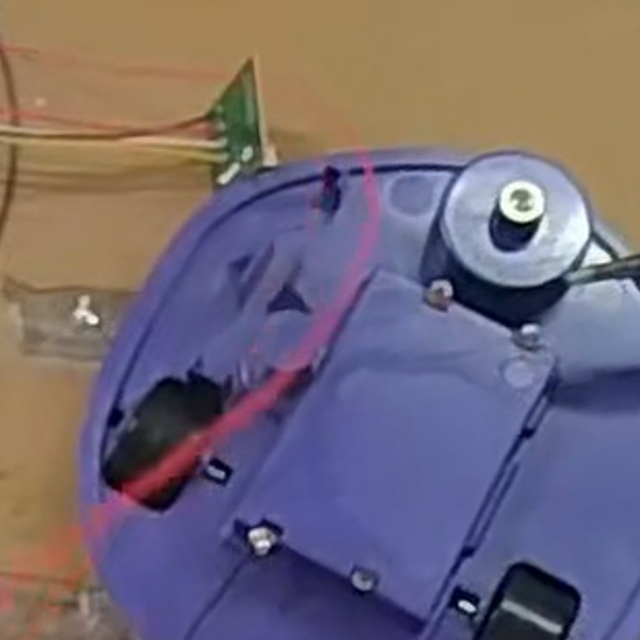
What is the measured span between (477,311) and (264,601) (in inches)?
2.46

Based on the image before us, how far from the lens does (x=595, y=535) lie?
0.25 meters

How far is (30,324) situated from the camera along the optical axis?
0.919 feet

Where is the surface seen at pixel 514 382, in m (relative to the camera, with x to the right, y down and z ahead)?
(0.034, 0.011, 0.254)

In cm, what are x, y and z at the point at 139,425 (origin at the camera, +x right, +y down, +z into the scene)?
(-3.2, 1.9, 25.7)

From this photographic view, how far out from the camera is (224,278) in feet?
0.87

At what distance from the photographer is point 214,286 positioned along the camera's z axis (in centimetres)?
26.6

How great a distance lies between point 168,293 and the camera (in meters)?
0.27

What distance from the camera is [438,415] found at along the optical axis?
0.825 ft

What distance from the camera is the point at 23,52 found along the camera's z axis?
0.987 feet

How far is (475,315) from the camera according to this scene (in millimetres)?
255

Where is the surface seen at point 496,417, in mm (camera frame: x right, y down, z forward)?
(31, 17, 252)

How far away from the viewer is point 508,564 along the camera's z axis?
0.828 feet

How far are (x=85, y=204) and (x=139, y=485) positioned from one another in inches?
2.56
